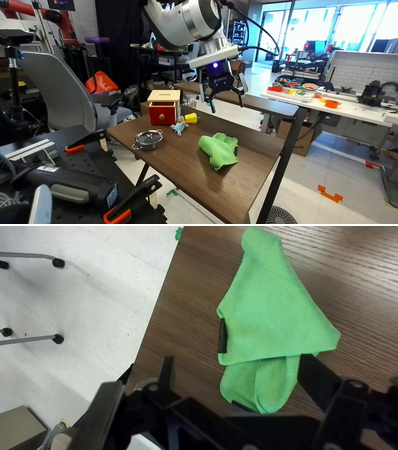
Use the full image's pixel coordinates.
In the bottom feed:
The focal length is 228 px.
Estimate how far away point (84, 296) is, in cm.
129.6
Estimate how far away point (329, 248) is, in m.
0.274
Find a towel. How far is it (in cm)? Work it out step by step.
Pixel: (273, 310)
Edge pixels: (248, 408), (296, 273)
Apparent span = √((296 - 248)² + (408 - 273)²) = 143 px
Physical span ≈ 18.6 cm
Depth = focal length · physical span / apparent span = 228 · 18.6 / 143 = 29.7 cm
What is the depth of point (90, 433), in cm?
8.5
